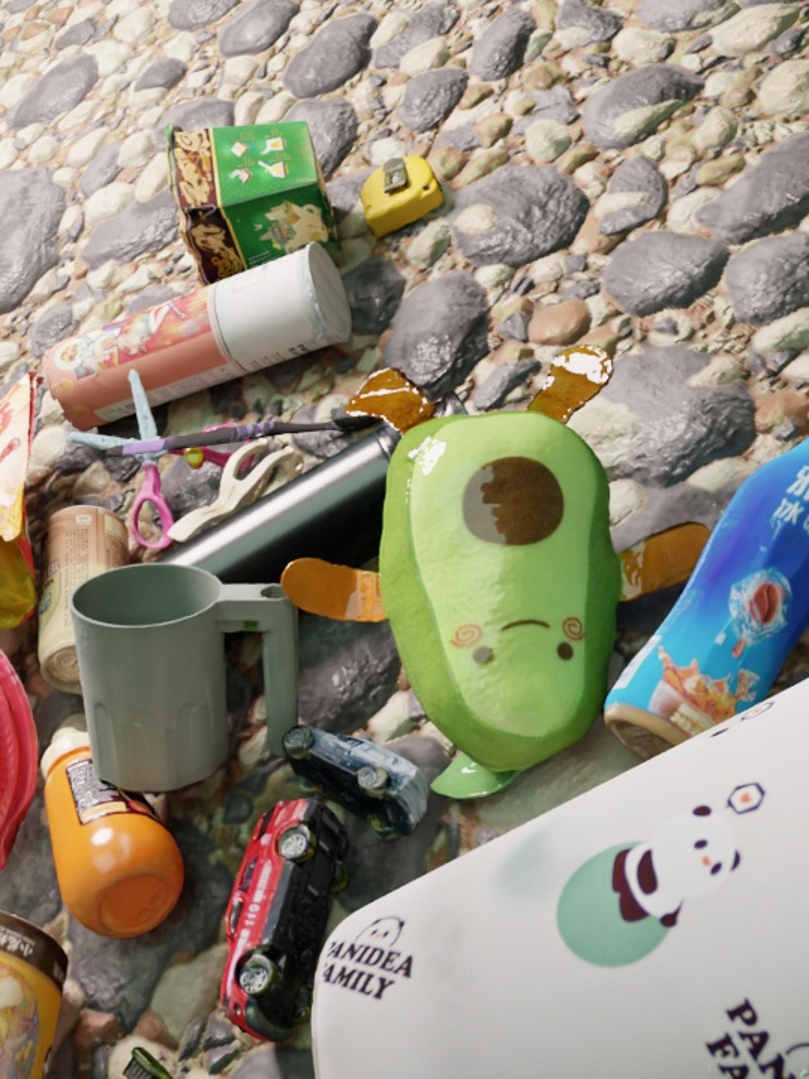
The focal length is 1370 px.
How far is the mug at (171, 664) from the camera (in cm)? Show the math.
Edge pixels: (166, 563), (166, 792)
Physical size: about 12.7 cm
Size in pixels = 792 - 563 = 229 px
Distance from the camera = focal length * physical size / size in pixels = 1370 * 12.7 / 229 = 76.0 cm
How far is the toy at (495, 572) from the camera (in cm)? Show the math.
Edge pixels: (360, 388), (601, 707)
Physical size: about 20.9 cm
Size in pixels = sqrt((601 - 360)^2 + (707 - 388)^2) = 400 px
Distance from the camera = focal length * physical size / size in pixels = 1370 * 20.9 / 400 = 71.6 cm
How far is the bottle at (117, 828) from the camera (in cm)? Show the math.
Edge pixels: (72, 723), (110, 937)
Physical size: about 12.3 cm
Size in pixels = sqrt((110 - 72)^2 + (937 - 723)^2) = 217 px
Distance from the camera = focal length * physical size / size in pixels = 1370 * 12.3 / 217 = 77.7 cm
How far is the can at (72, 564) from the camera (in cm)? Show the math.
Edge pixels: (89, 504), (73, 693)
Physical size: about 12.2 cm
Size in pixels = sqrt((89 - 73)^2 + (693 - 504)^2) = 190 px
Distance from the camera = focal length * physical size / size in pixels = 1370 * 12.2 / 190 = 88.0 cm
